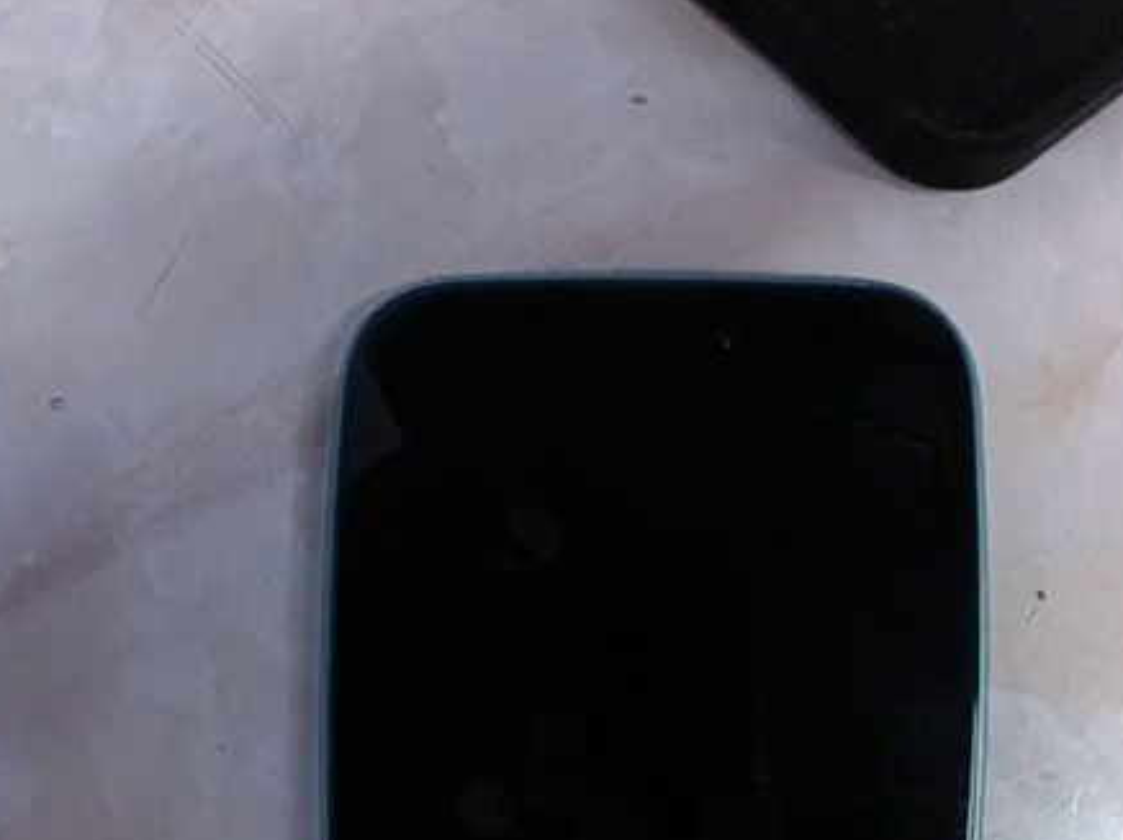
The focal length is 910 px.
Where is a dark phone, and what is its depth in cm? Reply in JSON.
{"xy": [659, 538], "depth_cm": 9.3}
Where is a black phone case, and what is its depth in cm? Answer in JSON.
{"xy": [962, 50], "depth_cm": 10.7}
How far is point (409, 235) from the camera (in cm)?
10.9
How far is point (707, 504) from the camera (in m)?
0.093
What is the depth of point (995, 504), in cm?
10.3
